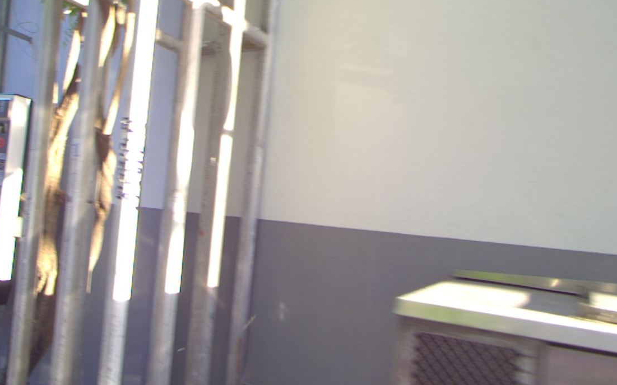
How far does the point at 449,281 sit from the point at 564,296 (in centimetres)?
43

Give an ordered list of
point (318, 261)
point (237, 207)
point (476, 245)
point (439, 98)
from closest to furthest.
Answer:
point (476, 245), point (439, 98), point (318, 261), point (237, 207)

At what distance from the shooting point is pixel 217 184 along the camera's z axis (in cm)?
296

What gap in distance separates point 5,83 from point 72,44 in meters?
1.80

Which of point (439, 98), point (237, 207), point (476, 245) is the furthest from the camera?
point (237, 207)

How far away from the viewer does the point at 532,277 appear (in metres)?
2.22

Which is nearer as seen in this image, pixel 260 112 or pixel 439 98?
pixel 439 98

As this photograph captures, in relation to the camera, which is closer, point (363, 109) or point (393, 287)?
point (393, 287)

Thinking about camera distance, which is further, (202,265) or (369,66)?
(202,265)

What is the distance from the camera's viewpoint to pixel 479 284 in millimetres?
2234

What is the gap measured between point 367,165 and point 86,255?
1904 mm

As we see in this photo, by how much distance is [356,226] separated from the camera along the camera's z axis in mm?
2626

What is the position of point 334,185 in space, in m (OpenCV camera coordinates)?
(0.13, -0.03, 2.69)

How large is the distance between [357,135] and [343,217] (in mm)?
384

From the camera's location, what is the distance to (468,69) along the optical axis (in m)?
2.46

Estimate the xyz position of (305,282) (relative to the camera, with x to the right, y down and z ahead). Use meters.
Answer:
(-0.01, 0.42, 2.68)

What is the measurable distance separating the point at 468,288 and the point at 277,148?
1.17 m

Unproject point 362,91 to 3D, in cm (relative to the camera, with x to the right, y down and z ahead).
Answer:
(26, -46, 268)

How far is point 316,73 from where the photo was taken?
9.18ft

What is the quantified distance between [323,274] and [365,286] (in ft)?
0.73

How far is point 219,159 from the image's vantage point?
294 centimetres

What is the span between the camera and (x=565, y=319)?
2.12m

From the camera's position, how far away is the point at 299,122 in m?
2.82
